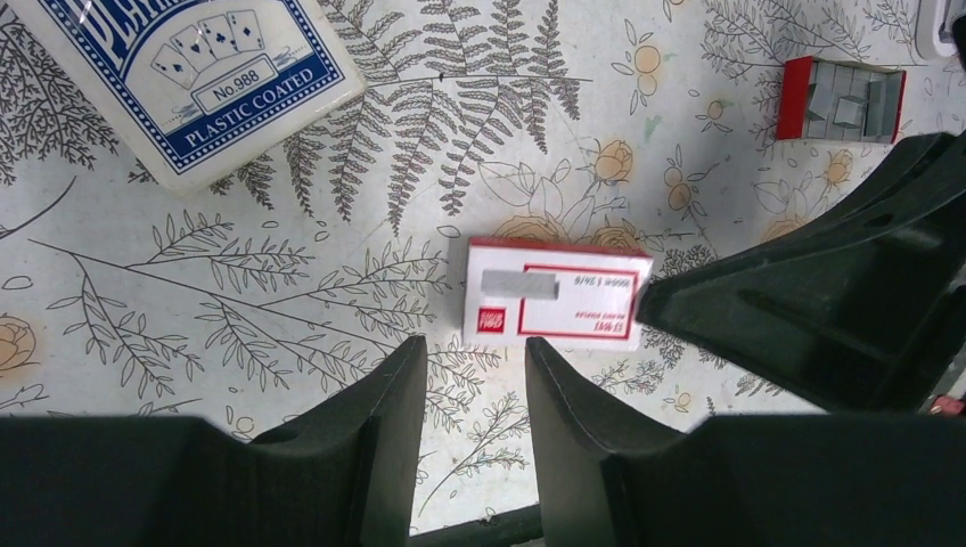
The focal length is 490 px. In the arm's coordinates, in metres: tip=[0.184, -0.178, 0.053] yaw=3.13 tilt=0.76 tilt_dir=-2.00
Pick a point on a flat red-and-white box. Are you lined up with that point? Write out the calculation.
Flat red-and-white box: at (556, 294)
Going straight down, the gripper lands at: (436, 306)
Gap right in the picture ~ 0.039 m
Gap up in the picture ~ 0.006 m
Picture right, in the arm's axes = (cos(yaw), sin(yaw)) = (cos(3.13), sin(3.13)) = (-1.000, 0.012)
Picture up, in the arm's axes = (-sin(yaw), cos(yaw)) = (-0.012, -1.000)
Move = gap right * picture right + gap up * picture up = 0.039 * (-1.000, 0.012) + 0.006 * (-0.012, -1.000) = (-0.039, -0.006) m
Goal = tip + move = (0.184, -0.178) + (-0.039, -0.006) = (0.145, -0.184) m
Length of the move = sqrt((-0.039)**2 + (-0.006)**2) = 0.039 m
Lined up (within 0.02 m)? 0.039 >= 0.02, so no
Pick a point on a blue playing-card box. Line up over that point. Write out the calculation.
Blue playing-card box: at (188, 74)
Going straight down, the gripper lands at: (436, 306)
Gap right in the picture ~ -0.075 m
Gap up in the picture ~ 0.075 m
Picture right, in the arm's axes = (cos(yaw), sin(yaw)) = (cos(3.13), sin(3.13)) = (-1.000, 0.012)
Picture up, in the arm's axes = (-sin(yaw), cos(yaw)) = (-0.012, -1.000)
Move = gap right * picture right + gap up * picture up = -0.075 * (-1.000, 0.012) + 0.075 * (-0.012, -1.000) = (0.074, -0.076) m
Goal = tip + move = (0.184, -0.178) + (0.074, -0.076) = (0.258, -0.254) m
Length of the move = sqrt(0.074**2 + (-0.076)**2) = 0.106 m
Lined up already (within 0.02 m)? 0.106 >= 0.02, so no
